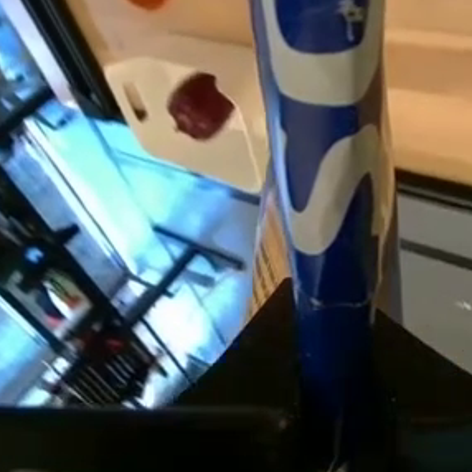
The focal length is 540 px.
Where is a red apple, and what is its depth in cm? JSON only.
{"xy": [198, 106], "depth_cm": 55.1}
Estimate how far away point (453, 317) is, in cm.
222.3
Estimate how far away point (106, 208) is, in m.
3.717
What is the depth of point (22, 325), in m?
3.876
